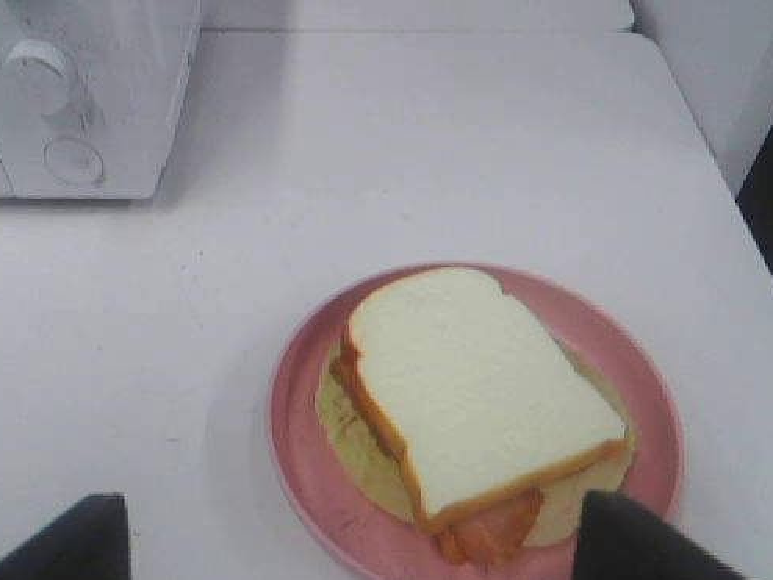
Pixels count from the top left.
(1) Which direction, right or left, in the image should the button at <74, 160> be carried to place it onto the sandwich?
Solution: right
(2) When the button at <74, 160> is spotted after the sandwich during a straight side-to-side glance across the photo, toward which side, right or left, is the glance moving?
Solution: left
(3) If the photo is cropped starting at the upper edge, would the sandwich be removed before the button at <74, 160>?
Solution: no
